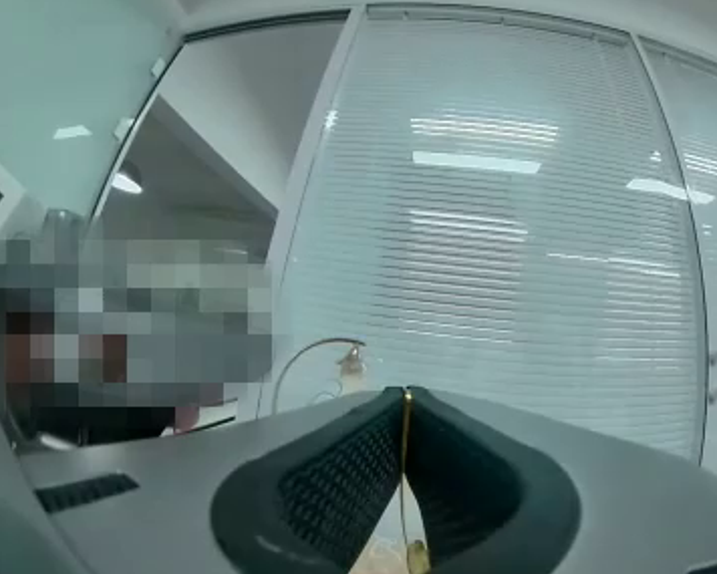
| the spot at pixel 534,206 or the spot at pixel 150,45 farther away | The spot at pixel 150,45 |
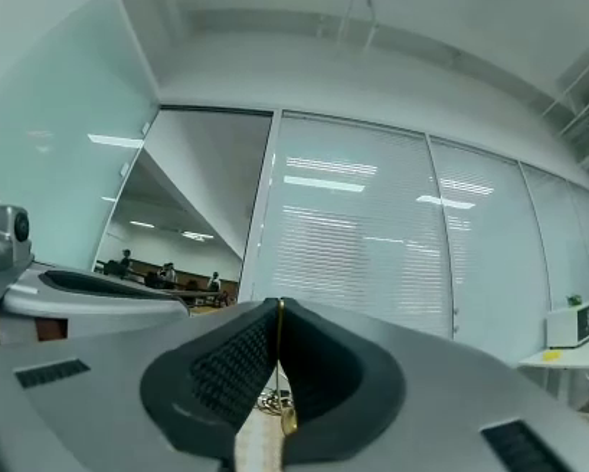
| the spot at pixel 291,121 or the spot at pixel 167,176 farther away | The spot at pixel 167,176 |
